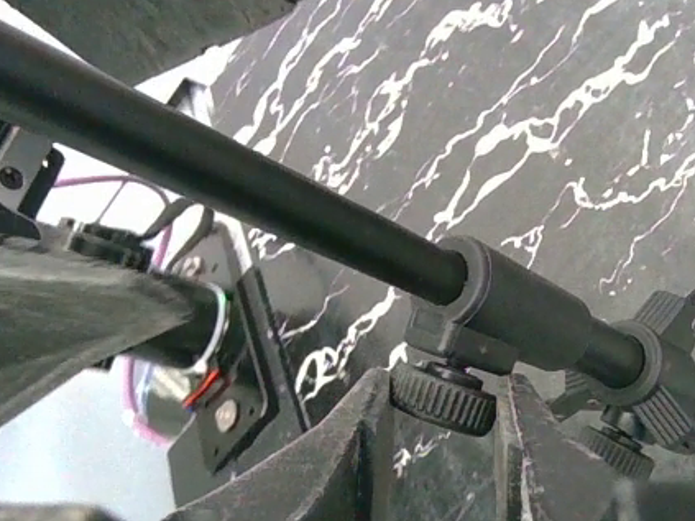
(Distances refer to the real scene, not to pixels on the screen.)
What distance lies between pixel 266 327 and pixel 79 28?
30.9 centimetres

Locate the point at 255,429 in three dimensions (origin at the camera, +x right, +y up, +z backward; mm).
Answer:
(-55, -104, -450)

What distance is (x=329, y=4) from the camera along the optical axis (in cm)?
57.8

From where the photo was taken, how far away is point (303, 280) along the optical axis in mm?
471

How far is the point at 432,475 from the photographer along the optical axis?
0.329m

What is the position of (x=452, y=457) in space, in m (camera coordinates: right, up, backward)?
(0.049, -0.091, -0.323)

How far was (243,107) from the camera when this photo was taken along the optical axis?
2.069 feet

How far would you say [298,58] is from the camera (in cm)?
58.4

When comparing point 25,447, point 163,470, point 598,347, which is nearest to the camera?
point 598,347

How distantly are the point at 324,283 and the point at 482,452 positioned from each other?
6.81 inches

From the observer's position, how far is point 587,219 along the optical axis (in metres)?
0.311

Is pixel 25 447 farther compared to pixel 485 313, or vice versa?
pixel 25 447

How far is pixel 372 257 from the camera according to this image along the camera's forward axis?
0.393ft

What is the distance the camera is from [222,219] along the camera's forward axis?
0.587 metres

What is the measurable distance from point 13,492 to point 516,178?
60.5 centimetres

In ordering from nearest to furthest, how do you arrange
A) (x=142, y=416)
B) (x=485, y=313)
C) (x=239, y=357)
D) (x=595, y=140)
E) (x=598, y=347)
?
(x=485, y=313), (x=598, y=347), (x=595, y=140), (x=239, y=357), (x=142, y=416)

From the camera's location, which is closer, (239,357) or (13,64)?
(13,64)

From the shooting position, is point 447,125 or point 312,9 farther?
point 312,9

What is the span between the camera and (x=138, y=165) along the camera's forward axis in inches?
4.13

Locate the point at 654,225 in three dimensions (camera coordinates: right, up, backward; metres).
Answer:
(0.128, 0.015, -0.282)

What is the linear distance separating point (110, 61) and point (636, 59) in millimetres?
233

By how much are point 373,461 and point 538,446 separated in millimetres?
29
